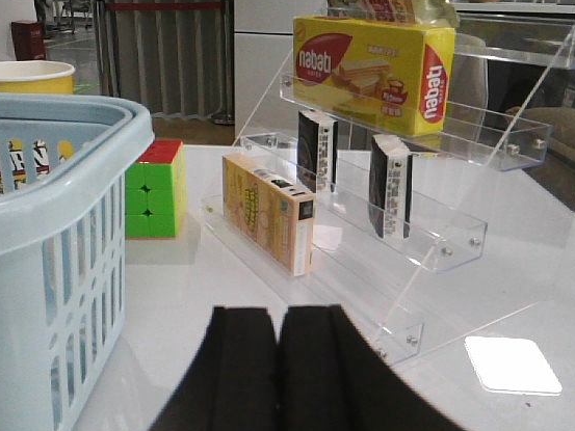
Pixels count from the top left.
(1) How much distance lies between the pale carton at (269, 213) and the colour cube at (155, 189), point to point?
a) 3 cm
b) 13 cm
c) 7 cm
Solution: b)
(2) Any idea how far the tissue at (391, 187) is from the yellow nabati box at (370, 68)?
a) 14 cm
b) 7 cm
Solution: a)
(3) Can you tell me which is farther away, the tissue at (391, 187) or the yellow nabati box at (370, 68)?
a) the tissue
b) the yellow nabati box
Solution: b)
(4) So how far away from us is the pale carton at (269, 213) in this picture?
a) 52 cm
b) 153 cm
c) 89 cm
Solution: a)
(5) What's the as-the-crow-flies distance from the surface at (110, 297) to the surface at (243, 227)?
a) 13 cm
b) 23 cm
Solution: b)
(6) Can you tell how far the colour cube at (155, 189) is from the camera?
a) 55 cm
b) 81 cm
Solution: a)
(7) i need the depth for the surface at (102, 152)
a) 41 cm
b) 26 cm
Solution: b)
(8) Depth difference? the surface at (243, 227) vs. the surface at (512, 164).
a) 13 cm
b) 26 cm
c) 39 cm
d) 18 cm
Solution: d)
